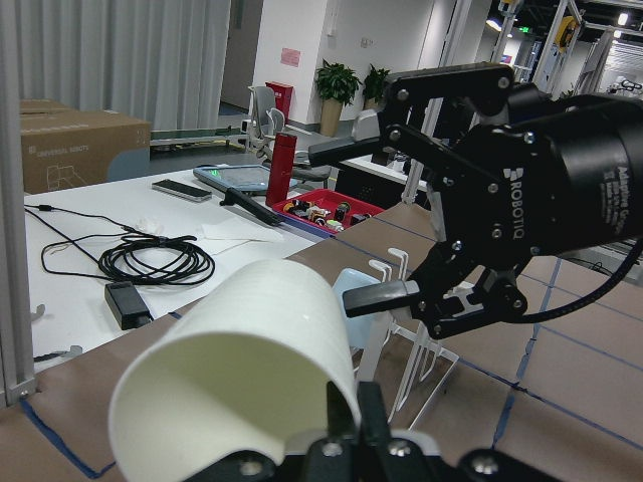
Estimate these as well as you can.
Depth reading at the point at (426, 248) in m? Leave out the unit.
1.158
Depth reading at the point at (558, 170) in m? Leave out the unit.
0.224
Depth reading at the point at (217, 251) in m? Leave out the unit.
1.084
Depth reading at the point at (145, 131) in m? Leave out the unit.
3.166
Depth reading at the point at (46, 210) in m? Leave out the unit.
1.102
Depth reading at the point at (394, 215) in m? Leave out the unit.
1.339
